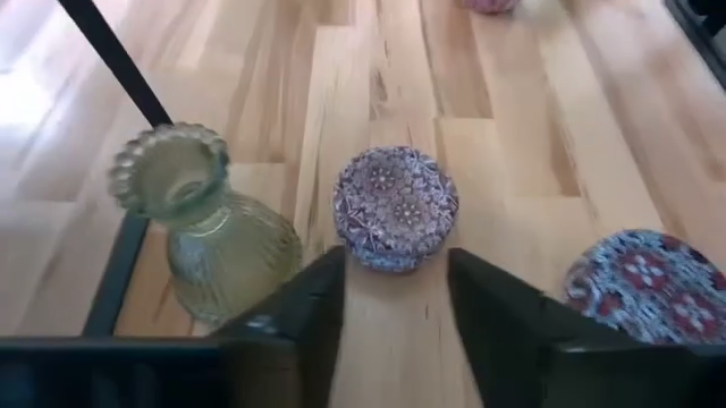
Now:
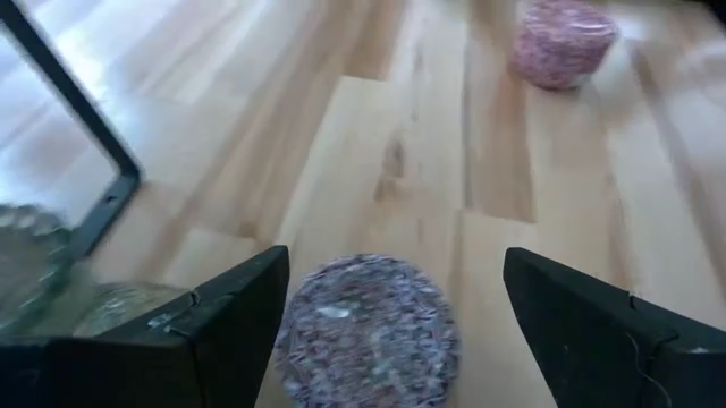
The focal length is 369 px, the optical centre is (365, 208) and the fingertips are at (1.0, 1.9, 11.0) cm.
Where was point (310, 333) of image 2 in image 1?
[358, 199]
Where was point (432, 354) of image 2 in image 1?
[440, 198]
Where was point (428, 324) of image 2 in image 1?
[434, 181]
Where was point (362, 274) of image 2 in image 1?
[382, 159]
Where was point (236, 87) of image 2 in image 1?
[228, 47]
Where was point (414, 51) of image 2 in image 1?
out of view
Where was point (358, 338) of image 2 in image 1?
[390, 197]
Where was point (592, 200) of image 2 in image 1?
[533, 95]
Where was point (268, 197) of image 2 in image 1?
[285, 132]
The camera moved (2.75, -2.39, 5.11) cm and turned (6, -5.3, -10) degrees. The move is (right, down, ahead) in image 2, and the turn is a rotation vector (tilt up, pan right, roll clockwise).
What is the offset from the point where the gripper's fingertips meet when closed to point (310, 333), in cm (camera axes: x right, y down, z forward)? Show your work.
In image 1: (358, 199)
Lens distortion: small
Without the rotation = (358, 199) rotated by (-6, 5.3, 10) degrees = (390, 239)
Shift in y = 239 - 333 = -94 px
Pixels from centre = 239 - 208 = 31 px
Depth = (focal length * move down - pixels from centre * move ahead) / shift = (369 * (-2.39) - 31 * 5.11) / (-94) = (-881.91 - 158.41) / (-94) = -1040.32 / (-94) = 11.1 cm
Right of the camera = (x - centre x) * depth / focal length = (310 - 365) * 11.1 / 369 = -1.7 cm
Down from the camera = (y - centre y) * depth / focal length = (333 - 208) * 11.1 / 369 = 3.8 cm
From the fingertips = (right, down, depth) - fingertips = (-1.7, 3.8, 11.1) - (1.0, 1.9, 11.0) = (-2.7, 1.9, 0.1) cm
Would the fingertips close on that exact spot? no
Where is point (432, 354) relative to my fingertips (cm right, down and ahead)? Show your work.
In image 1: (440, 198)
Lens distortion: small
Without the rotation = (440, 198) rotated by (-6, 5.3, 10) degrees = (474, 253)
Shift in y = 253 - 354 = -101 px
Pixels from centre = 253 - 208 = 45 px
Depth = (focal length * move down - pixels from centre * move ahead) / shift = (369 * (-2.39) - 45 * 5.11) / (-101) = (-881.91 - 229.95) / (-101) = -1111.86 / (-101) = 11.0 cm
Right of the camera = (x - centre x) * depth / focal length = (432 - 365) * 11.0 / 369 = 2.0 cm
Down from the camera = (y - centre y) * depth / focal length = (354 - 208) * 11.0 / 369 = 4.4 cm
From the fingertips = (right, down, depth) - fingertips = (2.0, 4.4, 11.0) - (1.0, 1.9, 11.0) = (1.0, 2.5, 0.0) cm
Would the fingertips close on that exact spot? no
